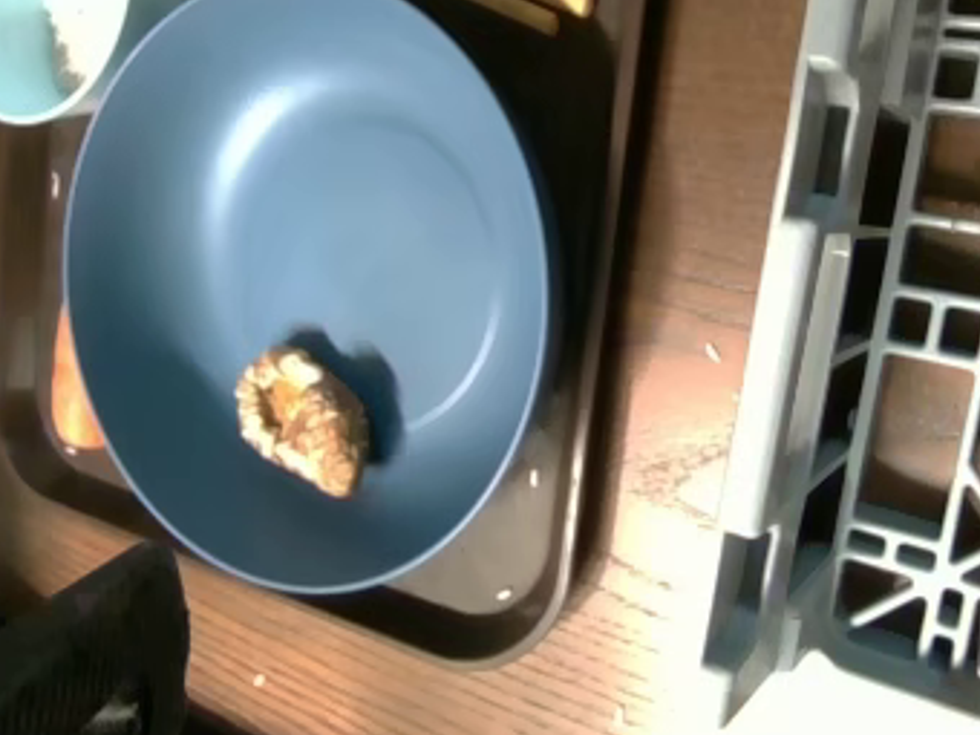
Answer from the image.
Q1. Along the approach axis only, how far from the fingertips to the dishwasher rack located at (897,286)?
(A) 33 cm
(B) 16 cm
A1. B

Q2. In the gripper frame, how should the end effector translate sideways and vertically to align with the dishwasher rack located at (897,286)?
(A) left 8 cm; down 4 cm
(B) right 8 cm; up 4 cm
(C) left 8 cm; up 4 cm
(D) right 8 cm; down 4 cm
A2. D

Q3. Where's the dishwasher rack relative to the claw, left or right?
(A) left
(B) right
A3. B

